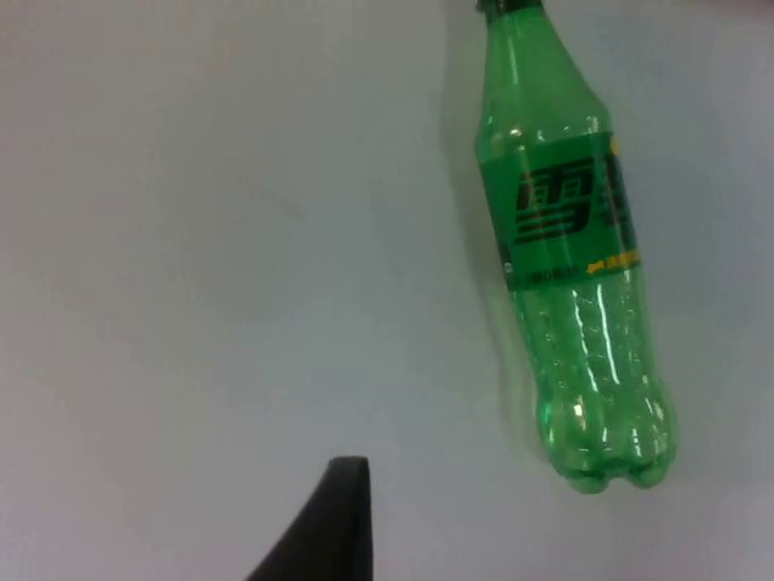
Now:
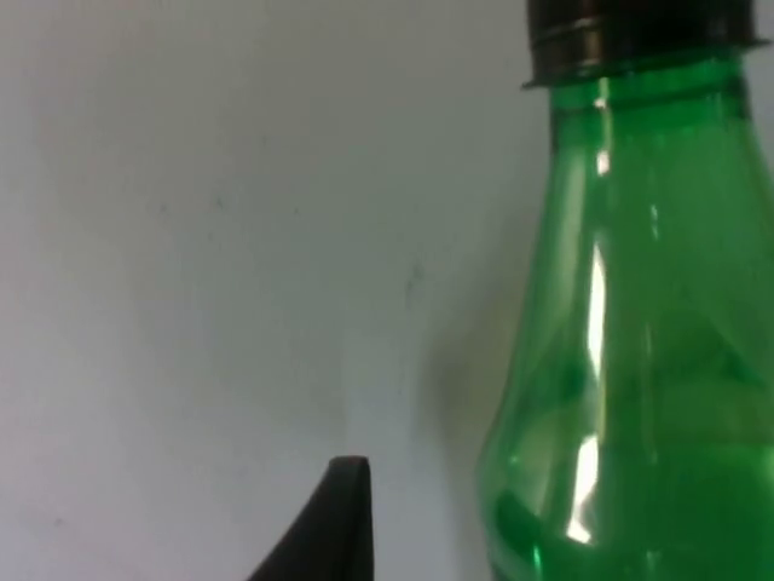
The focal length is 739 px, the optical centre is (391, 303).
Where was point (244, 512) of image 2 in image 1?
[380, 197]
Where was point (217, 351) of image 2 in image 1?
[367, 125]
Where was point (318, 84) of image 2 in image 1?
[402, 18]
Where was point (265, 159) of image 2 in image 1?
[383, 46]
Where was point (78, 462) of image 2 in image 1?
[310, 175]
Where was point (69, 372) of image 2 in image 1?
[307, 133]
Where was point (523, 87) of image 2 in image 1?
[475, 22]
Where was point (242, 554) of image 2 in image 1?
[379, 217]
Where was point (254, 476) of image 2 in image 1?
[383, 181]
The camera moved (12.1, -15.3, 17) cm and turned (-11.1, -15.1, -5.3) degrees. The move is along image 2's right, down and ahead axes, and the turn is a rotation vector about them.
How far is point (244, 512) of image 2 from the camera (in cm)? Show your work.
Same point in image 1: (380, 197)
Lens distortion: small
Without the rotation = (380, 197) rotated by (11.1, 15.1, 5.3) degrees = (601, 47)
Parallax in y = 47 - 512 = -465 px
Pixels from centre = 47 - 303 = -256 px
Depth = (focal length × move down - pixels from centre × move ahead) / parallax = (739 × (-15.3) - (-256) × 17) / (-465) = (-11306.7 - (-4352)) / (-465) = -6954.7 / (-465) = 15.0 cm
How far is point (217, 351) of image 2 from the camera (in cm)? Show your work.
Same point in image 1: (367, 125)
Lens distortion: small
Without the rotation = (367, 125) rotated by (11.1, 15.1, 5.3) degrees = (596, -37)
Parallax in y = -37 - 351 = -388 px
Pixels from centre = -37 - 303 = -340 px
Depth = (focal length × move down - pixels from centre × move ahead) / parallax = (739 × (-15.3) - (-340) × 17) / (-388) = (-11306.7 - (-5780)) / (-388) = -5526.7 / (-388) = 14.2 cm
